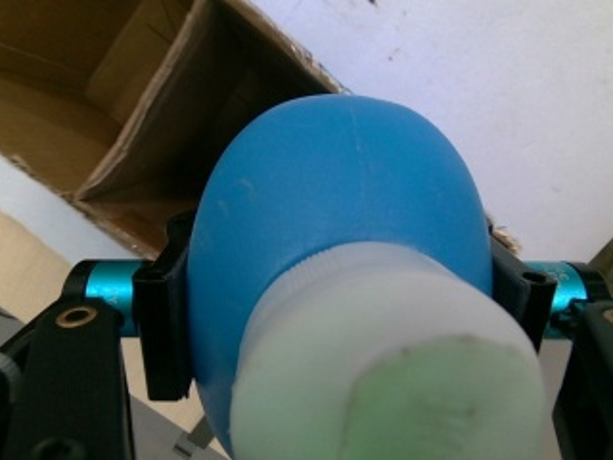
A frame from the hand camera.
Of the two, the surface at (4, 114) and the surface at (579, 167), which is closest to the camera? The surface at (4, 114), it seems.
Estimate depth: the surface at (525, 230). I'd say 13.1 inches.
Next: the surface at (94, 255) or the surface at (211, 353), which is closer to the camera? Closer: the surface at (211, 353)
How far is the surface at (612, 58) from me, looking through this camera? 12.0 inches, roughly.
How far away does the surface at (560, 229) sit from the point where this was shot? Somewhere near 13.1 inches.
